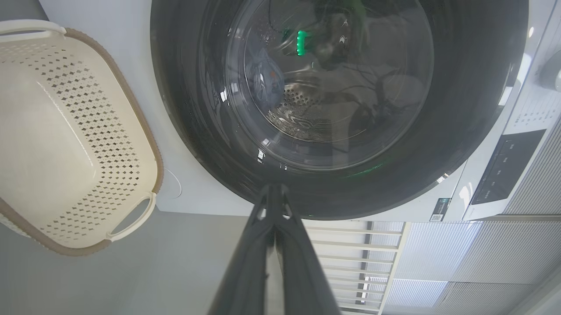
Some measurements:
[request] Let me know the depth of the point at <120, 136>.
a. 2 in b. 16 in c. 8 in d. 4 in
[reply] b
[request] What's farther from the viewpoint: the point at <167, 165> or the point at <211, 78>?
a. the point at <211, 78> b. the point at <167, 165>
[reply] b
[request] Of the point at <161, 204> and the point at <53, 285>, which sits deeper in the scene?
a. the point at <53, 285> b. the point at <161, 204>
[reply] b
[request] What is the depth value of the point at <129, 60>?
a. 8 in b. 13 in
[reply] b
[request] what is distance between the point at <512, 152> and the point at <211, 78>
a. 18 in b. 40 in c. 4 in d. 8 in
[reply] a
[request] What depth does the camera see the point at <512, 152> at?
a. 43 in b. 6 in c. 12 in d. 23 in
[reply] c
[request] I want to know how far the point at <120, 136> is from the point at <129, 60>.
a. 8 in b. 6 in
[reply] b
